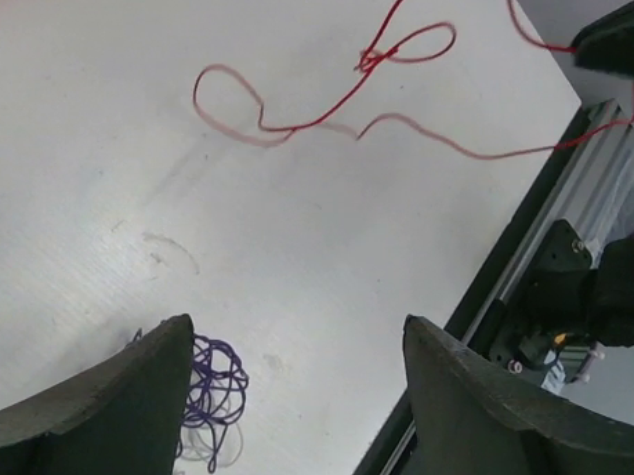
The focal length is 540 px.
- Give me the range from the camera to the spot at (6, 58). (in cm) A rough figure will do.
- Somewhere near 34 centimetres.
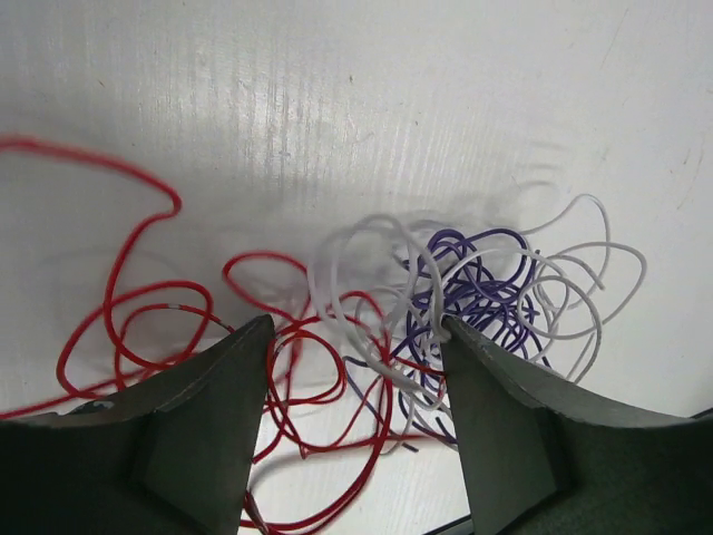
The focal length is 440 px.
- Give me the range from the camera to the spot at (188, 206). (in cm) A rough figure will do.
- Somewhere near 12 centimetres.
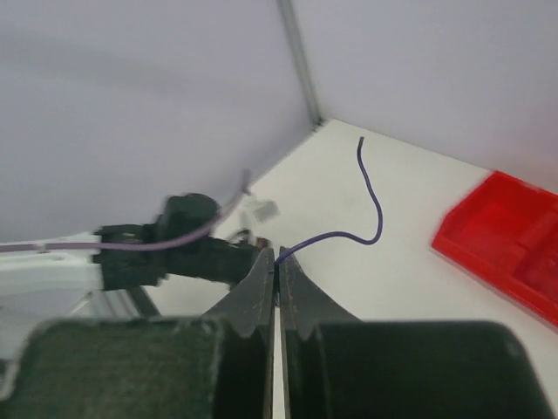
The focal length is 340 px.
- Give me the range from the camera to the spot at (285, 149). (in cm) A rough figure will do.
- Somewhere near 106 centimetres.
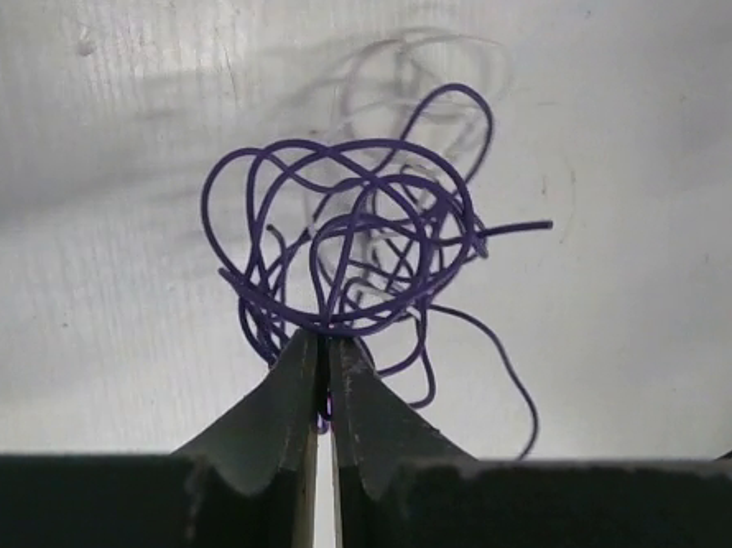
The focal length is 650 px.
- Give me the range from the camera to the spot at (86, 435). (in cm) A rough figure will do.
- Somewhere near 20 centimetres.
